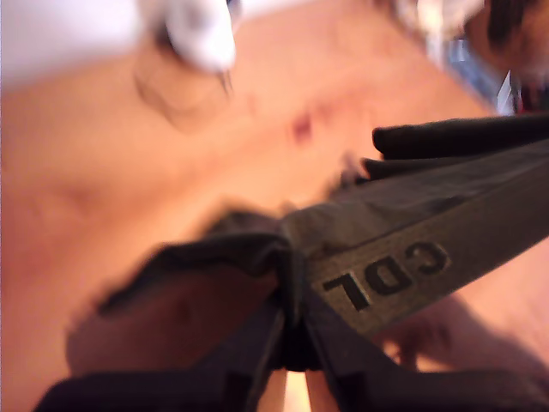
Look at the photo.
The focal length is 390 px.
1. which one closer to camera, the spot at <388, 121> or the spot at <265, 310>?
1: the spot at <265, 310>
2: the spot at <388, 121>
1
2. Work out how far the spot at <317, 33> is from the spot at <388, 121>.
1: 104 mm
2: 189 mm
2
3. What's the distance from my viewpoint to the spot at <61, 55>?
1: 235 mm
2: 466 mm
2
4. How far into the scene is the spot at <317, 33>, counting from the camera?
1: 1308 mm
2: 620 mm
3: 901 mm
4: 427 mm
2
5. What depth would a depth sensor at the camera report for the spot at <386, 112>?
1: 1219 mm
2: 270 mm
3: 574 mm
3
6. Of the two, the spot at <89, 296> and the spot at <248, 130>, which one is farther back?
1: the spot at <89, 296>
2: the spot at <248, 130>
2
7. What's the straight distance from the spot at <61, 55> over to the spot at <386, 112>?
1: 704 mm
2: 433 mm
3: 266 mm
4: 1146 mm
2
